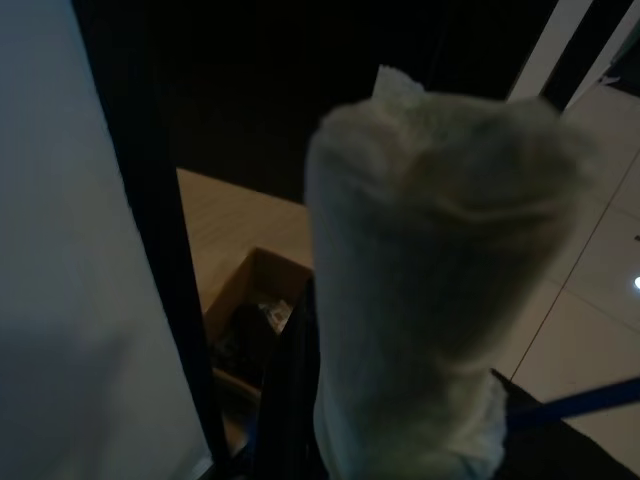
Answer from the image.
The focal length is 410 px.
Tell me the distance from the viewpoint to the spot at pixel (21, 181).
about 19.3 cm
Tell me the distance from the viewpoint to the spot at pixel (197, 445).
about 62.3 cm
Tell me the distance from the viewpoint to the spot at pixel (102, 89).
about 19.3 cm
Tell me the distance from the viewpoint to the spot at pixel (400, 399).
about 6.9 cm
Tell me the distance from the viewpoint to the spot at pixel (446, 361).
about 6.7 cm
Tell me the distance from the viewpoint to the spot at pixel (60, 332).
about 26.7 cm
